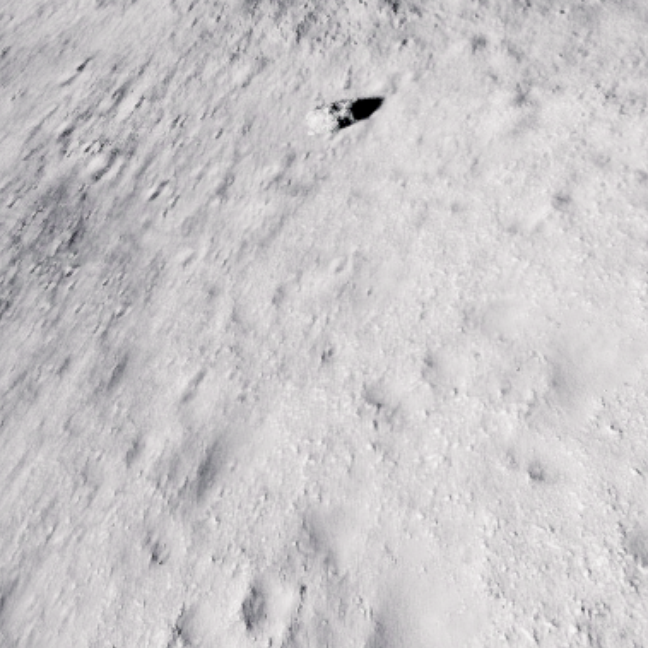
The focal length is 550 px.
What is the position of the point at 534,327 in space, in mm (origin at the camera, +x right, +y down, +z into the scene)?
(3300, 9, 8612)

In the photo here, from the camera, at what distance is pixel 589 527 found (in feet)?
21.7

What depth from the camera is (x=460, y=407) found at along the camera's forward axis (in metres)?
8.36

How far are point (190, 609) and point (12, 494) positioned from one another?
5.57 m

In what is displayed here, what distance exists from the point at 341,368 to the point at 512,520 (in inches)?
151

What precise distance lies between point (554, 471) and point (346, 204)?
785 cm

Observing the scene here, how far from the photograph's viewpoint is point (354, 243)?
39.2 ft

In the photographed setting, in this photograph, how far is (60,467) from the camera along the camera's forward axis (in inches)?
457

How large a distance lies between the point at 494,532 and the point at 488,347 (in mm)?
2789

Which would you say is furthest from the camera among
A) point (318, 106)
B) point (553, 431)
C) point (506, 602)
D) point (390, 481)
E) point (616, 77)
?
point (318, 106)

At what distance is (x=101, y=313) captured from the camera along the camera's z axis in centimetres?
1461

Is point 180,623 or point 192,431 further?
point 192,431

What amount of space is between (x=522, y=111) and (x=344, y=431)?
27.9ft

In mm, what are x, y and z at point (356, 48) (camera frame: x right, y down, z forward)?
(1108, -9354, 17456)

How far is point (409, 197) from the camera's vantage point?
12.1 meters

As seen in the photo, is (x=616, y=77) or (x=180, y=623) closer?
(x=180, y=623)

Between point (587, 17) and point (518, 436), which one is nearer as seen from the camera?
point (518, 436)

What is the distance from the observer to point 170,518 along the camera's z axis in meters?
9.59

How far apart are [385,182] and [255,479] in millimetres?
7395

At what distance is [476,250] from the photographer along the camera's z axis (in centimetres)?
1020

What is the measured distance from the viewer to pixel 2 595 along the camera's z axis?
1022cm

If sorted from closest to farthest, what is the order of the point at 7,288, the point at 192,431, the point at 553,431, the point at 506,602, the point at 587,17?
the point at 506,602 < the point at 553,431 < the point at 192,431 < the point at 587,17 < the point at 7,288

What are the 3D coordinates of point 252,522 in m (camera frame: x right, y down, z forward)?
(-1.08, 2.94, 8.81)
